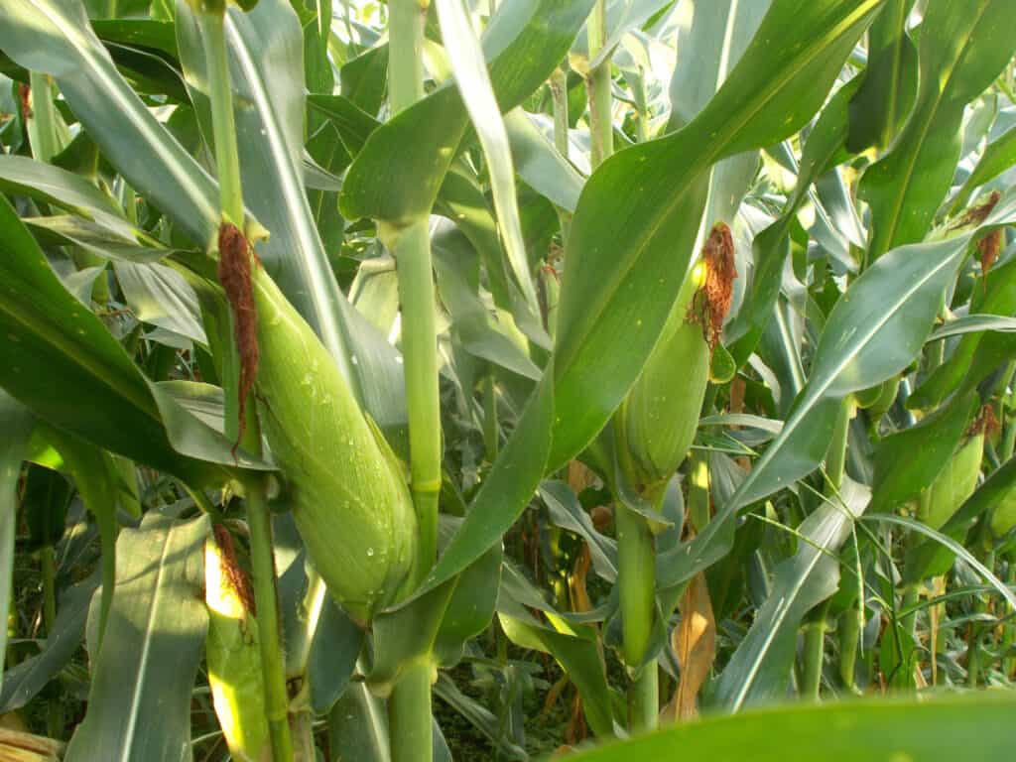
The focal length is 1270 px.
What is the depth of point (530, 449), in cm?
91.0
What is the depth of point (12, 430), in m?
0.939
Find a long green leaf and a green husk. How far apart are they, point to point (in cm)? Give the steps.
Long green leaf: at (790, 604), depth: about 129.2 cm
Green husk: at (332, 461), depth: about 87.2 cm
Offset across the image: about 44.1 cm
Depth offset = 129.2 - 87.2 = 42.0 cm
Distance = sqrt(offset across the image^2 + depth offset^2) = sqrt(44.1^2 + 42.0^2) = 60.9 cm
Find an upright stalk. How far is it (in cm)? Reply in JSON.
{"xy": [422, 377], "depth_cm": 93.6}
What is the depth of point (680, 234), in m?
0.958
